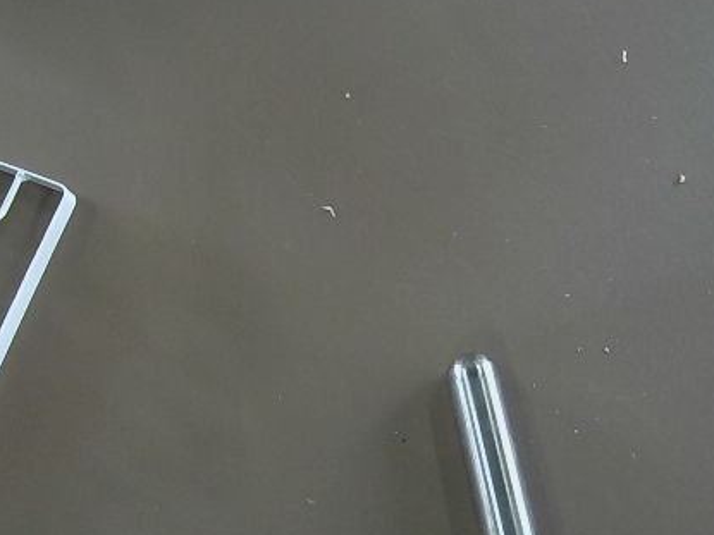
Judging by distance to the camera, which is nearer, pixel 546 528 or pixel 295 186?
pixel 546 528

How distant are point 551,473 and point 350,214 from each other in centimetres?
15.5

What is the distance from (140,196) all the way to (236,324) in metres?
0.083

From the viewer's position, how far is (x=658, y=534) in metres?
0.372

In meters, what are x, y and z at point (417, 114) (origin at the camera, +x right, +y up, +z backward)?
(0.031, 0.080, -0.414)

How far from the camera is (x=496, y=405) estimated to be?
37.4 cm

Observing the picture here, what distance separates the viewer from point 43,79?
1.361ft

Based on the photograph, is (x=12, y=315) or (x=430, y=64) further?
(x=430, y=64)

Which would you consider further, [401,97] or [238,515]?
[401,97]

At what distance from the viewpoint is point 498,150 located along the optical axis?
1.345 ft

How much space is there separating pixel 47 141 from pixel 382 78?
0.178 m

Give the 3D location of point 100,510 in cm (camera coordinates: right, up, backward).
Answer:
(-11.8, -11.1, -36.9)

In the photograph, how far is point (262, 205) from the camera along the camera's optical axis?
402 mm

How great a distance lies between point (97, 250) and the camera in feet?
1.296

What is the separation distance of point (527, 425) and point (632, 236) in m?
0.108

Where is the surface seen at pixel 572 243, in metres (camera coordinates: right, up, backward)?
(0.106, 0.012, -0.400)

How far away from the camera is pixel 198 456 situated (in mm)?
375

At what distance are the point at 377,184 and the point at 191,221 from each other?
95mm

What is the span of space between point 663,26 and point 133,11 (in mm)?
284

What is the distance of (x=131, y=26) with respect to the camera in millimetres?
422

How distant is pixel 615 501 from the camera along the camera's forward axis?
37.4cm
